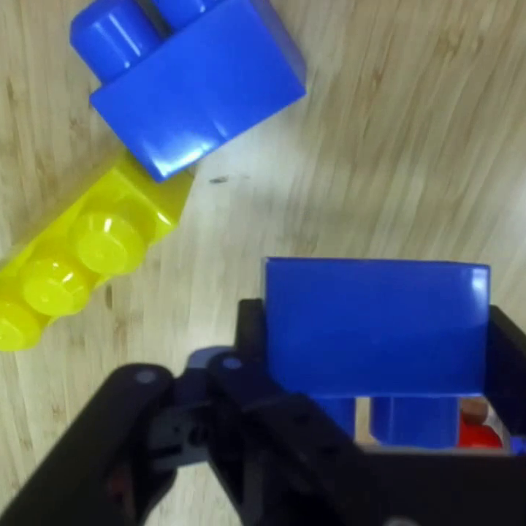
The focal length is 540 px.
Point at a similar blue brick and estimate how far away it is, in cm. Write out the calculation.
Pixel: (375, 322)
Edges: (267, 347), (484, 356)
Span in pixels = √((484 - 267)² + (356 - 347)²) = 217 px
True span ≈ 5.8 cm
Depth = focal length · true span / span in pixels = 540 · 5.8 / 217 = 14.4 cm
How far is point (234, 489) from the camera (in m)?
0.113
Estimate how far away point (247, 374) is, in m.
0.118
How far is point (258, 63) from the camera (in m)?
0.167
